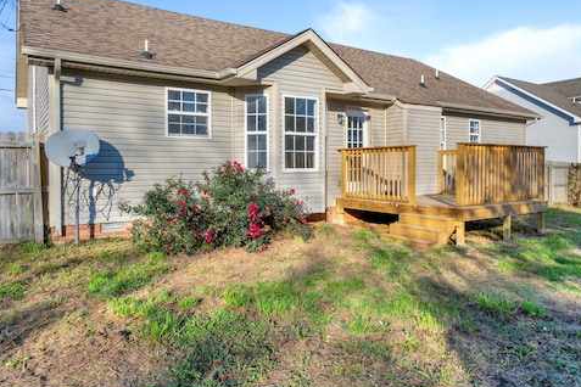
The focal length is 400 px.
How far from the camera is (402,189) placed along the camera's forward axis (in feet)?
29.2

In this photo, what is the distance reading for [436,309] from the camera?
447 centimetres

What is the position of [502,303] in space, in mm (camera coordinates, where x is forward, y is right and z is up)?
(4657, 2313, -1199)

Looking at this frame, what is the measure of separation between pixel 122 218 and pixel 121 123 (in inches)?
71.7

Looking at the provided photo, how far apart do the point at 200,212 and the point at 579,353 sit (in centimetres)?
510

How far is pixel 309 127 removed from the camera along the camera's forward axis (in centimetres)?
918

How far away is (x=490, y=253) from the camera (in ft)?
24.2

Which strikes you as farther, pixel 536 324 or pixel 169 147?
pixel 169 147

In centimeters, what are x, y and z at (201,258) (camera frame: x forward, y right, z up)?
(626, -140, -101)

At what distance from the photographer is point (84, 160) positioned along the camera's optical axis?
6.59 meters

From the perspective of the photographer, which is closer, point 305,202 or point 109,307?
point 109,307

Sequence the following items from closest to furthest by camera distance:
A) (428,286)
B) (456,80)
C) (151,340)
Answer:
(151,340)
(428,286)
(456,80)

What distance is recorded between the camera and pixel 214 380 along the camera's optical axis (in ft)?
9.79

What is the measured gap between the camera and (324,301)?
465 centimetres

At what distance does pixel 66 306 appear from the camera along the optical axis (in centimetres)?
427

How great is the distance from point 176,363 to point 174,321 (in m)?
0.72

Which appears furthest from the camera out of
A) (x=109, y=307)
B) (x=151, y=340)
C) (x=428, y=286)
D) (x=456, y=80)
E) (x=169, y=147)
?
(x=456, y=80)

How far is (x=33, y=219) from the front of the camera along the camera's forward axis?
680 centimetres

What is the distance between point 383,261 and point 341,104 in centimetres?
505

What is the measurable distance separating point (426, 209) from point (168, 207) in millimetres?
4961

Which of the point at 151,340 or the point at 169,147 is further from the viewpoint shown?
the point at 169,147

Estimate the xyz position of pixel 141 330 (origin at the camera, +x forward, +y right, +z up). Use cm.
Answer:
(370, -137, -126)

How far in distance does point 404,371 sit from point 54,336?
119 inches
